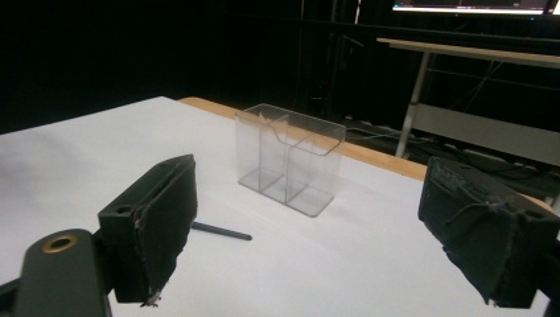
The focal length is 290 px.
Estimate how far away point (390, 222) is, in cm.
34.6
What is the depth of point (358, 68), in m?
2.157
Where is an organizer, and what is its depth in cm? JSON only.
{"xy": [295, 159], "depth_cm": 32.8}
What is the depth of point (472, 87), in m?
1.627
